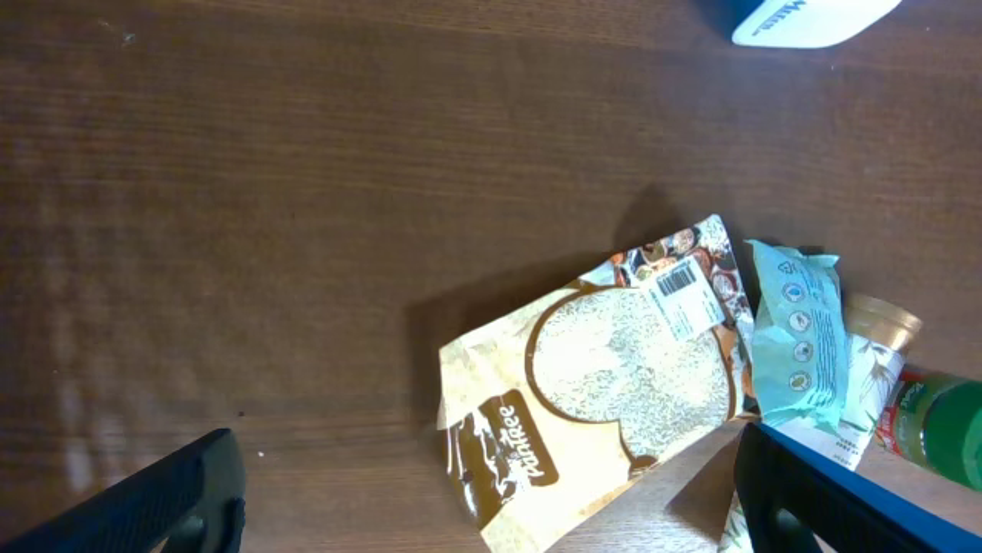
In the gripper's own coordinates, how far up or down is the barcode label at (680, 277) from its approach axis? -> down by 7.4 cm
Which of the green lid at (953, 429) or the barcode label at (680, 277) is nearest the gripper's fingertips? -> barcode label
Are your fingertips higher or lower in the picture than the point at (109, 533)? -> higher
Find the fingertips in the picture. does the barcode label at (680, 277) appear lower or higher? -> higher
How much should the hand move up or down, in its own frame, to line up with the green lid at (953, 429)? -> down by 14.3 cm
